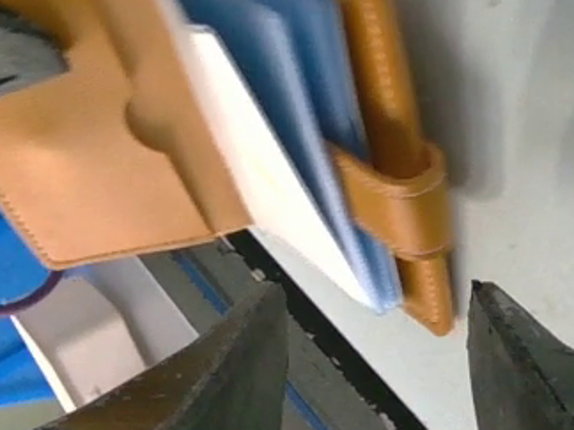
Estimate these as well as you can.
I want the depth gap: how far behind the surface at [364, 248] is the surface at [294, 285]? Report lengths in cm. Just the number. 10.1
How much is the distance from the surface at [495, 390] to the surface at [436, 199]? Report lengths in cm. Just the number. 6.0
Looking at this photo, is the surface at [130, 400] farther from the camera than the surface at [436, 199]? no
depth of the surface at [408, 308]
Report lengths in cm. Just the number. 20.4
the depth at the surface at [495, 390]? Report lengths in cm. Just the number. 10.5
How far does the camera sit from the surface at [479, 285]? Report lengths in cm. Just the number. 13.5
